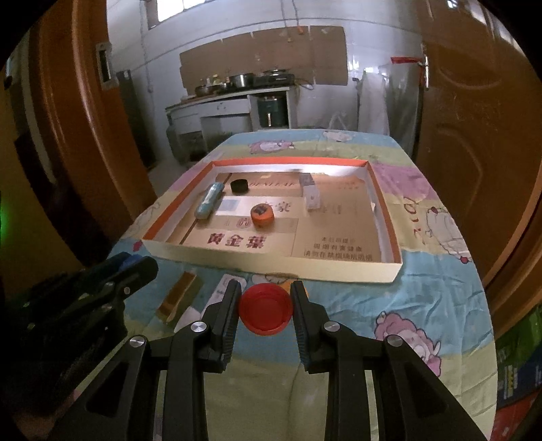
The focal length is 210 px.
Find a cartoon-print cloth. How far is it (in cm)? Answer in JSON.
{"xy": [264, 397], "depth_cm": 12.6}
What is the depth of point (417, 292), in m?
0.169
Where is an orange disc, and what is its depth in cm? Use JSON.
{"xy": [262, 215], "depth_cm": 26.8}
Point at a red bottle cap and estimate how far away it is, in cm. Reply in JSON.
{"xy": [266, 308], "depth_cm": 11.3}
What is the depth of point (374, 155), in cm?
42.1
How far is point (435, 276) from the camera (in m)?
0.176
